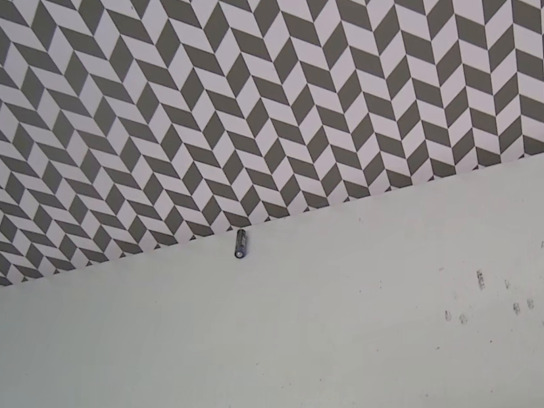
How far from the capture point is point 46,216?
0.626m

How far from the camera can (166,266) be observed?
54.0 cm

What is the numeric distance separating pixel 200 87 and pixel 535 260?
1.158ft

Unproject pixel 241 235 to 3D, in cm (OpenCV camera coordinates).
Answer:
(-2.7, 3.5, 50.7)

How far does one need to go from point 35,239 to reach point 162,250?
6.61 inches

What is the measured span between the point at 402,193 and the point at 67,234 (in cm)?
41.8

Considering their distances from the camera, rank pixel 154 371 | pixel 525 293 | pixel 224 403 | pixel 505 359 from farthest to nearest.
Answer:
pixel 154 371, pixel 224 403, pixel 525 293, pixel 505 359

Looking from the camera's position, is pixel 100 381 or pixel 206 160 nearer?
pixel 100 381

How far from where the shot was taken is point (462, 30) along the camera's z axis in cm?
38.8

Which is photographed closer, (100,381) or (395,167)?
(100,381)

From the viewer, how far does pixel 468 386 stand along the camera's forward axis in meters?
0.242

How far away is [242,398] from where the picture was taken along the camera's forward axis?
32.7 cm

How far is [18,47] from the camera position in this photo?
1.712ft

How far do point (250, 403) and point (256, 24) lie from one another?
0.310m

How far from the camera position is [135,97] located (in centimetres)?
51.5

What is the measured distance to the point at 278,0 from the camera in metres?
0.428

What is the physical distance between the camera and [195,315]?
440 millimetres

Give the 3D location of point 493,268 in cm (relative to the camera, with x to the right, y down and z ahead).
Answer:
(17.1, 4.5, 31.0)

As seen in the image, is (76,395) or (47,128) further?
(47,128)

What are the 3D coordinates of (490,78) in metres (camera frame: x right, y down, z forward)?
(0.207, -0.115, 0.400)

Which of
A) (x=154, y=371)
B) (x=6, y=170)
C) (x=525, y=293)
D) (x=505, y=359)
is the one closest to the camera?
(x=505, y=359)

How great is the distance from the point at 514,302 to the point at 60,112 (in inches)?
18.84

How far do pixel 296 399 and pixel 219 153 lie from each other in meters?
0.288
